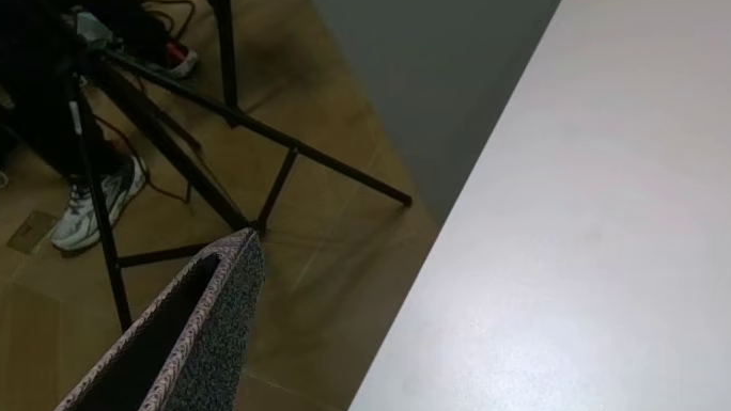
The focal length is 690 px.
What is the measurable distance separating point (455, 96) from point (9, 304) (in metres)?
1.52

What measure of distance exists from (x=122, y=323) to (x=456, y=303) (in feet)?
3.98

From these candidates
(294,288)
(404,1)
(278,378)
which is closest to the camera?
(404,1)

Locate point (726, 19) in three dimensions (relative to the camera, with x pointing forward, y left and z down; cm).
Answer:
(56.3, -30.9, -16.1)

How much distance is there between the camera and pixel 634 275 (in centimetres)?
45.5

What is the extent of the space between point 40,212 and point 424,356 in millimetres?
1994

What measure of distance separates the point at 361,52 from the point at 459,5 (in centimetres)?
23.1

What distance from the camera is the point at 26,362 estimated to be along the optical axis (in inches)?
72.24

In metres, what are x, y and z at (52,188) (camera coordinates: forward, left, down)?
(2.271, 0.925, -0.042)

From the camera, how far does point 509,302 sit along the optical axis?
482 millimetres

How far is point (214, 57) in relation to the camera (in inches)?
94.69

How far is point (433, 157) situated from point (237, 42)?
150.5 cm

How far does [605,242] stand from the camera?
0.48 m

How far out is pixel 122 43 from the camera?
2354 mm

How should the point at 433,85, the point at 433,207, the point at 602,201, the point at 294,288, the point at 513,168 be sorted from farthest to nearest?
the point at 294,288
the point at 433,207
the point at 433,85
the point at 513,168
the point at 602,201

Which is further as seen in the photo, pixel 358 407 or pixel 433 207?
pixel 433 207

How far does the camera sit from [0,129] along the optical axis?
2.47 m

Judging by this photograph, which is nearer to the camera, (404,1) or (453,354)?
(453,354)

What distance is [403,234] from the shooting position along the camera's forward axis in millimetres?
1610

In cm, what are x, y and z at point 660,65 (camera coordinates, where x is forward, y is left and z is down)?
(56.2, -25.0, -11.9)

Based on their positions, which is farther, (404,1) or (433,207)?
(433,207)

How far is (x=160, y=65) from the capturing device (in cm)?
237.2

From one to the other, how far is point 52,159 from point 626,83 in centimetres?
175.0
